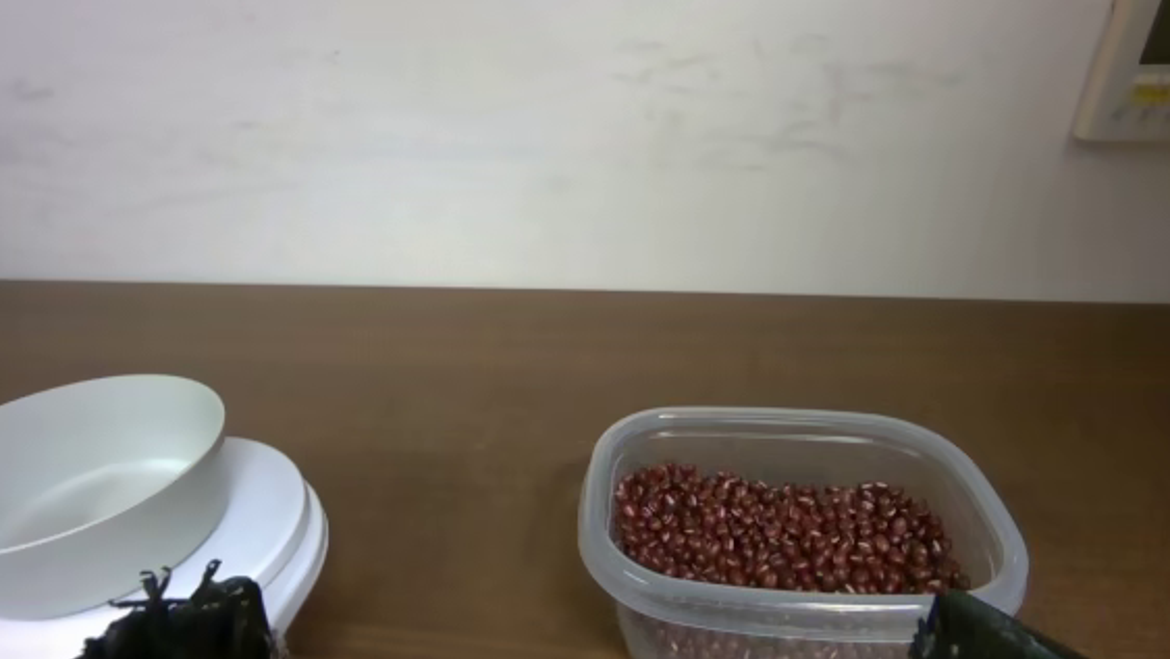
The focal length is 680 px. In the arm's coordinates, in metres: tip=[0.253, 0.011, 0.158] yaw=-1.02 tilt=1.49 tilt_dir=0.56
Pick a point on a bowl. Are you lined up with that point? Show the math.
Bowl: pixel (82, 489)
Spot straight below the gripper: below the picture
Error right in the picture ≈ -0.250 m
Error up in the picture ≈ 0.179 m
Picture right, in the arm's axes = (cos(yaw), sin(yaw)) = (cos(-1.02), sin(-1.02)) = (0.523, -0.852)
Picture up, in the arm's axes = (-sin(yaw), cos(yaw)) = (0.852, 0.523)
Move = error right · picture right + error up · picture up = -0.250 · (0.523, -0.852) + 0.179 · (0.852, 0.523) = (0.022, 0.307) m
New position = tip + move = (0.253, 0.011) + (0.022, 0.307) = (0.275, 0.318) m
Distance to move = √(0.022² + 0.307²) = 0.308 m
Lined up (within 0.02 m)? 0.308 ≥ 0.02, so no
